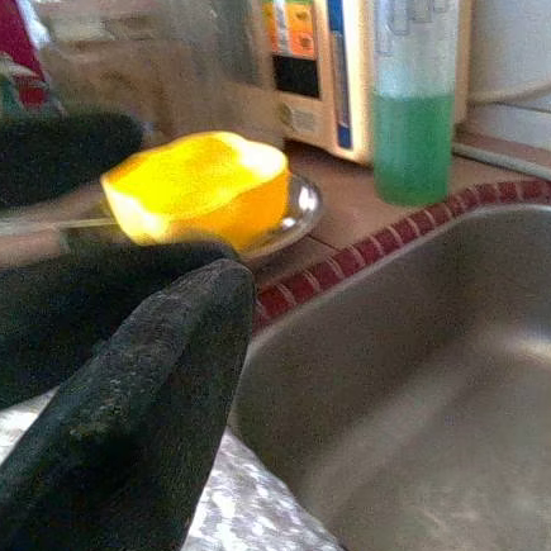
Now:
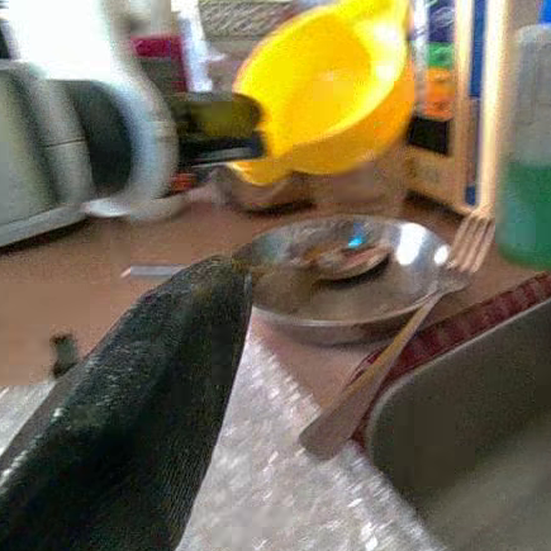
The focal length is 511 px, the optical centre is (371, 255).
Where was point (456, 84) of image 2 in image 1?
[316, 18]
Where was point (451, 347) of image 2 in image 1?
[324, 290]
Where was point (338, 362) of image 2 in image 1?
hidden
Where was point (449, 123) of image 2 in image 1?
[315, 63]
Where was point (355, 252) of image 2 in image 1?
hidden
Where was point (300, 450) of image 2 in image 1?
hidden
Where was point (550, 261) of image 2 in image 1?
[424, 198]
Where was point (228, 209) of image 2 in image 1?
hidden
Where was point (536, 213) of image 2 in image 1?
[405, 149]
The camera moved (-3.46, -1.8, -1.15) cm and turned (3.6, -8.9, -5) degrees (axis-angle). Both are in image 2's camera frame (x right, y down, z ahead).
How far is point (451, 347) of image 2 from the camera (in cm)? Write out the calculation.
Same point in image 1: (324, 290)
Lens distortion: small
Corrected for the turn = (324, 290) rotated by (-3.6, 8.9, 5) degrees = (399, 322)
Parallax in x = 399 - 451 = -52 px
Pixels from centre = 399 - 371 = 28 px
Depth = (focal length * move right - pixels from centre * move ahead) / parallax = (511 * (-3.46) - 28 * (-1.15)) / (-52) = (-1768.06 - (-32.2)) / (-52) = -1735.86 / (-52) = 33.4 cm
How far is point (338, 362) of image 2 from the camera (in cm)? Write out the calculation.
Same point in image 1: hidden, so can't triangulate
Depth: about 29.6 cm
